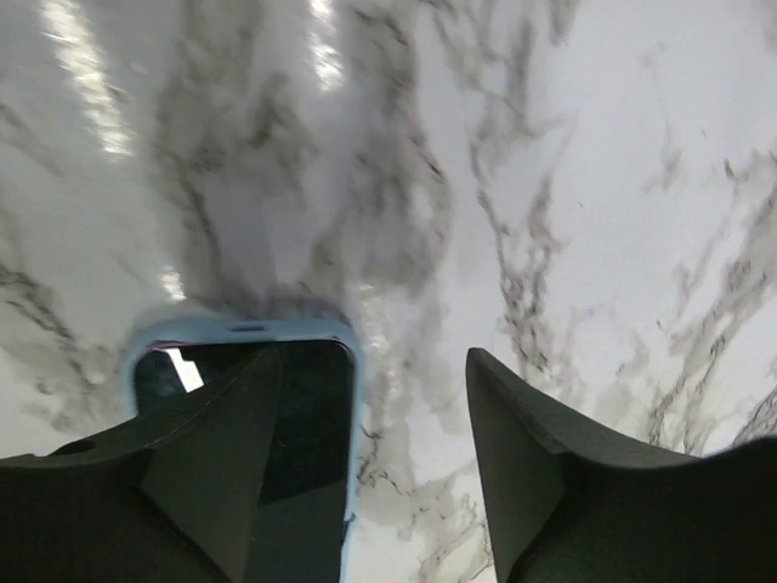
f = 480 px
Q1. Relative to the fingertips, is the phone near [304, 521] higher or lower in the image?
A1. lower

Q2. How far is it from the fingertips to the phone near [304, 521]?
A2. around 8.7 centimetres

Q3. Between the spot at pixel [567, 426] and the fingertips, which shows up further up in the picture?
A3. the fingertips

